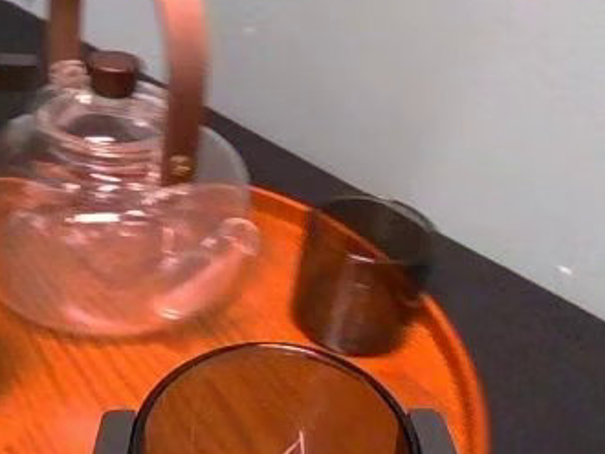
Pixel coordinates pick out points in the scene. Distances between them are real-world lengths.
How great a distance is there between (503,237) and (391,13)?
169mm

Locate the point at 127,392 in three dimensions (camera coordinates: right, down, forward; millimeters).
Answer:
(-78, 74, 317)

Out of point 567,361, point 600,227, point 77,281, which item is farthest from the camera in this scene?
point 600,227

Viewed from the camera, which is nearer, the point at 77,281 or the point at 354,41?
the point at 77,281

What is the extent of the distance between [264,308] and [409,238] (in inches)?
3.32

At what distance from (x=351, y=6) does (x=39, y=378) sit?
0.34 m

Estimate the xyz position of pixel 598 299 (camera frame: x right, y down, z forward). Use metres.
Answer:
(0.180, 0.044, 0.455)

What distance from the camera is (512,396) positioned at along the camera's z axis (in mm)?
364

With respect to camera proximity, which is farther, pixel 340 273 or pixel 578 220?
pixel 578 220

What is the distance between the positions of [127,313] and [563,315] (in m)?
0.26

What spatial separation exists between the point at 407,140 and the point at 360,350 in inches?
7.95

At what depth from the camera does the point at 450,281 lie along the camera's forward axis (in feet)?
1.47

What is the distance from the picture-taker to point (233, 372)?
18.6cm

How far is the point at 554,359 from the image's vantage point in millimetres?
396

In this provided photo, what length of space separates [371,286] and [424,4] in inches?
8.83

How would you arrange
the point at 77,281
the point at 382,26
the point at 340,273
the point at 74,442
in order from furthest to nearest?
the point at 382,26
the point at 340,273
the point at 77,281
the point at 74,442

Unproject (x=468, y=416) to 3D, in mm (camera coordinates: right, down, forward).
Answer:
(74, 86, 333)

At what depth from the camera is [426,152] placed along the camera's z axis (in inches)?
20.04

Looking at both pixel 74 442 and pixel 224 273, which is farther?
pixel 224 273

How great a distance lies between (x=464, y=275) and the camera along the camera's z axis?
45.7cm

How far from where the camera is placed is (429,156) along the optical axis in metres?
0.51

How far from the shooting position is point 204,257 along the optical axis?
32.6 cm

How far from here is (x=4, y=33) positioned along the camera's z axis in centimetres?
71.9
